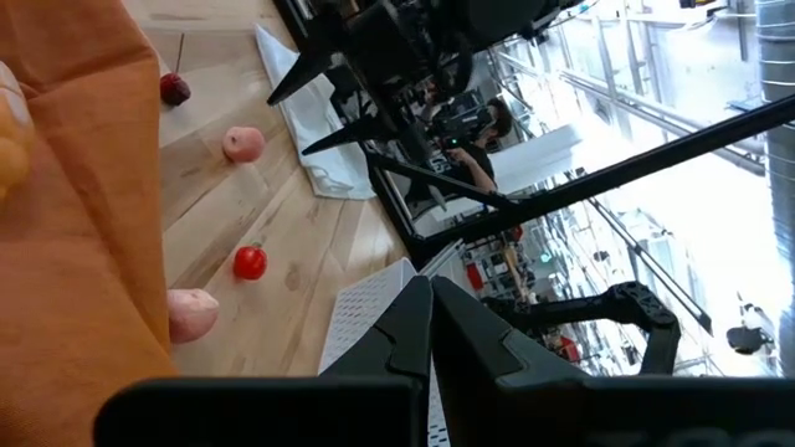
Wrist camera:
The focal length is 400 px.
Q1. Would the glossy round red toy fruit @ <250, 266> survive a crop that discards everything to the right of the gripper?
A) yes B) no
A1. A

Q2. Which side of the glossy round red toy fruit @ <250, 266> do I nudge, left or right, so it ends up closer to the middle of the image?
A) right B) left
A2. B

